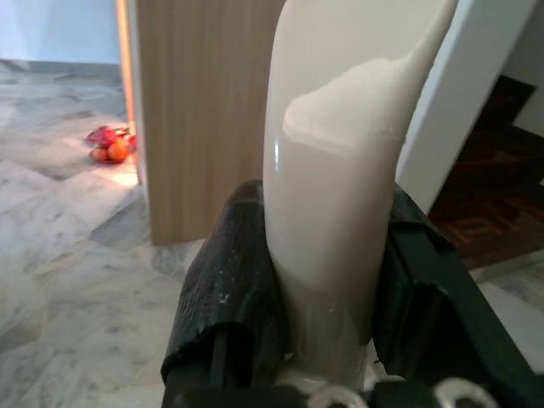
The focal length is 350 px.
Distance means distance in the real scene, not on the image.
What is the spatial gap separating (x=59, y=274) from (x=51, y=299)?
8.7cm

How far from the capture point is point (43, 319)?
86.9 centimetres

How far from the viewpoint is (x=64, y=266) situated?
1009mm

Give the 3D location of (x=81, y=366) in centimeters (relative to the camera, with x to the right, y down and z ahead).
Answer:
(-44.5, 39.3, 79.7)

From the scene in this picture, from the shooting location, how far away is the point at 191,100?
88.7 cm

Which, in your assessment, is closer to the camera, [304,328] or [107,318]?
[304,328]

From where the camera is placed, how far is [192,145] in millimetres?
960

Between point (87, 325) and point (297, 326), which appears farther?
point (87, 325)

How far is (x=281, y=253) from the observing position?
0.061 meters

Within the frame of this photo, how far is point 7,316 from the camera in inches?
33.93

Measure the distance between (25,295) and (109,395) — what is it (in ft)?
1.239

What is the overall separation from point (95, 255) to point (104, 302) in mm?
199

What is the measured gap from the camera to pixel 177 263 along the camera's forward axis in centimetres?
108.5

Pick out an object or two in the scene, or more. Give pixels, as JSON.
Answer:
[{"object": "dustpan handle", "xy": [340, 171]}]

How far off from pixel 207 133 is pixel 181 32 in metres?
0.258

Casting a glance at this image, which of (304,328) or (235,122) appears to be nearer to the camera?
(304,328)

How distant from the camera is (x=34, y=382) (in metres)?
0.767

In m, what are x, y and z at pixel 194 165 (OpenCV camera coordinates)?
(-0.227, -0.097, 1.000)
